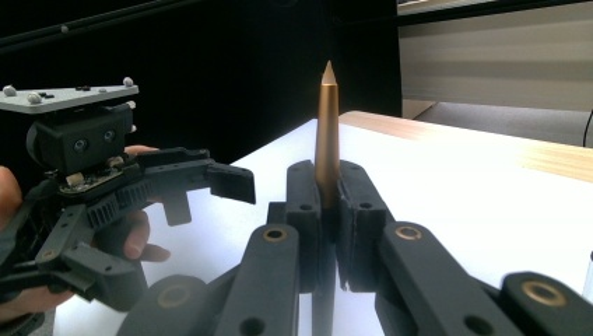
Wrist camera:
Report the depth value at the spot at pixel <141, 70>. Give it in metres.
about 1.095 m
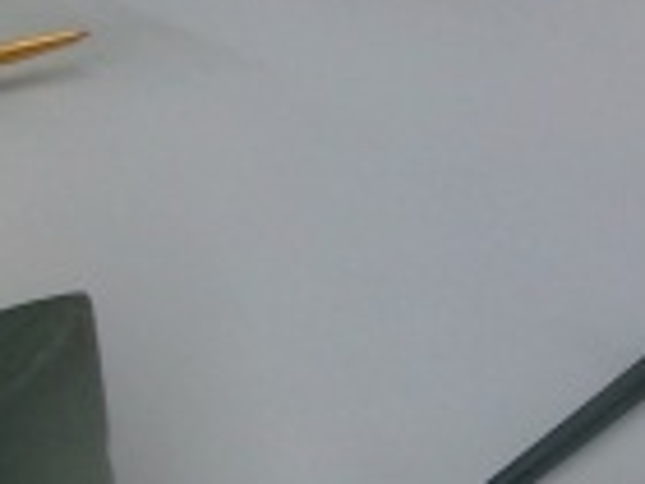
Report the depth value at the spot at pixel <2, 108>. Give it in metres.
about 0.404 m
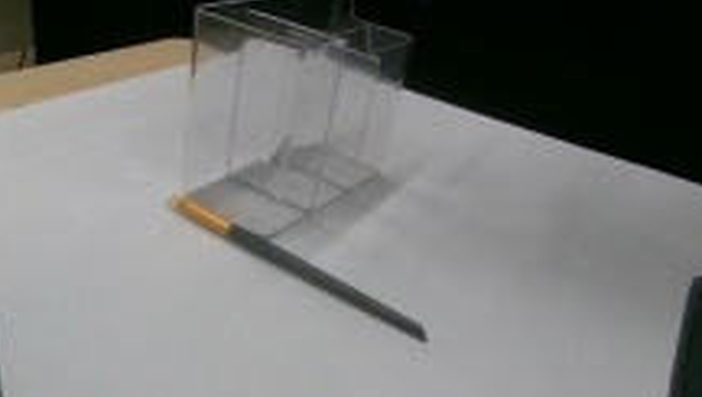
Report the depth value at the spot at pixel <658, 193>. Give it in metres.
about 0.510 m
